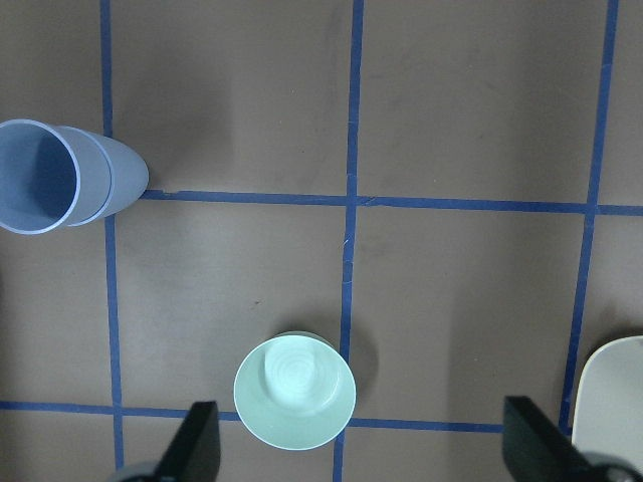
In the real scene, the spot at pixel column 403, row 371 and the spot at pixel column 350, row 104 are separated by 27.9 cm, point to point.
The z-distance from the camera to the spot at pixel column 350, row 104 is 45.0 cm.
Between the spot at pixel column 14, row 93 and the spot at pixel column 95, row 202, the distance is 20.4 cm.
